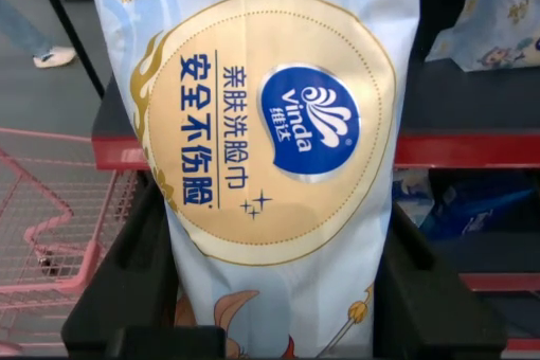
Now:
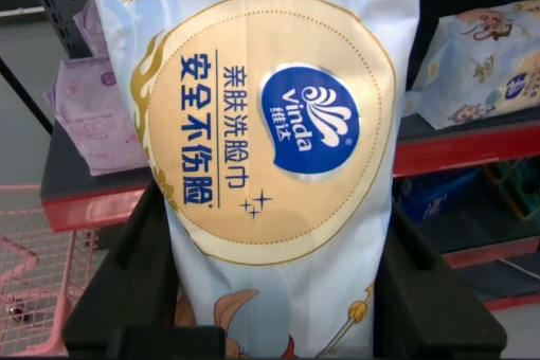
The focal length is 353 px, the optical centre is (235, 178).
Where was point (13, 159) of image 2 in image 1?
[62, 122]
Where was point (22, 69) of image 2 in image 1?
[83, 40]
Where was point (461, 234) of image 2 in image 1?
[502, 255]
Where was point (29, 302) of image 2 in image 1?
[57, 257]
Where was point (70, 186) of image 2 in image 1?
[120, 128]
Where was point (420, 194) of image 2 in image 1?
[464, 205]
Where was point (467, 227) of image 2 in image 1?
[510, 249]
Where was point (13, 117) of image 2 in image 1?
[68, 83]
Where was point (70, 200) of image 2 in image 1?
[118, 140]
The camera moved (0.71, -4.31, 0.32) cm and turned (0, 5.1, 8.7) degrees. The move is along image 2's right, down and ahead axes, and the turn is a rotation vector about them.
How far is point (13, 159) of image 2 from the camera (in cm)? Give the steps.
Same point in image 1: (62, 122)
Lens distortion: small
With the camera's turn undone = (62, 122) rotated by (0, -5.1, -8.7) degrees = (14, 150)
Shift in y = 150 - 159 = -9 px, too small to triangulate
Depth: about 166.2 cm
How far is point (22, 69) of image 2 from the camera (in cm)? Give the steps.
Same point in image 1: (83, 40)
Lens distortion: small
With the camera's turn undone = (83, 40) rotated by (0, -5.1, -8.7) degrees = (24, 62)
Shift in y = 62 - 69 = -7 px, too small to triangulate
Depth: about 204.8 cm
